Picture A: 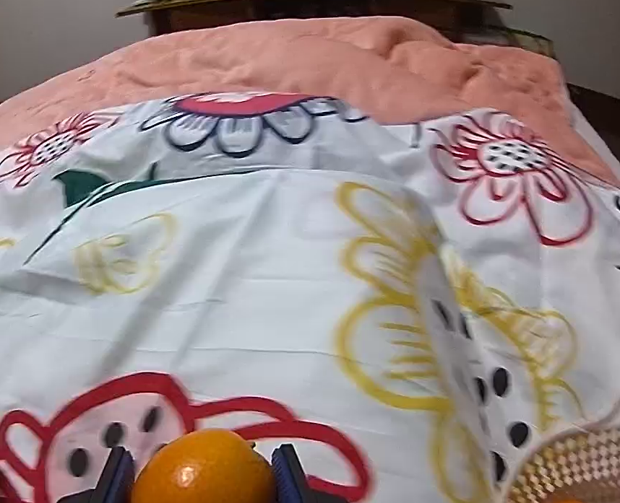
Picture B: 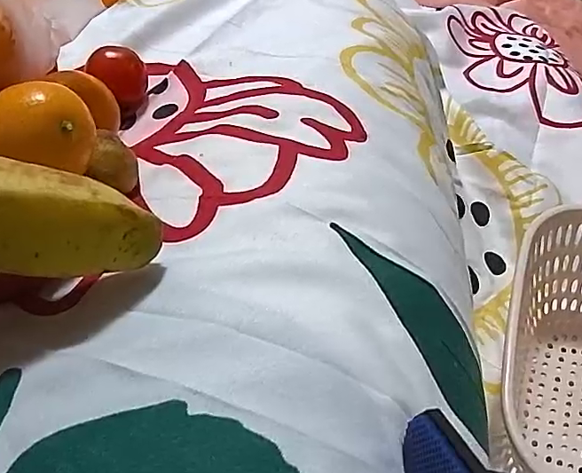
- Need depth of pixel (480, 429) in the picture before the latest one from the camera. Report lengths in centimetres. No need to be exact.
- 21cm
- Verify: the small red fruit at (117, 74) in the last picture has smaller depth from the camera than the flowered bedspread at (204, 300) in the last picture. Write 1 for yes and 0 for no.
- 0
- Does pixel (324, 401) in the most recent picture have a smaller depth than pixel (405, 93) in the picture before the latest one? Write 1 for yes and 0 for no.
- 1
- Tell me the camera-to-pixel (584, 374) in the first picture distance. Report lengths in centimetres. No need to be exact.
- 27cm
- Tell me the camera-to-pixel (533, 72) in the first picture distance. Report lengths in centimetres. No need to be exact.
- 101cm
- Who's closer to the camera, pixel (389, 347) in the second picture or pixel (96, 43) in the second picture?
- pixel (389, 347) in the second picture
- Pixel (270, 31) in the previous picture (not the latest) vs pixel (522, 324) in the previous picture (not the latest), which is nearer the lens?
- pixel (522, 324) in the previous picture (not the latest)
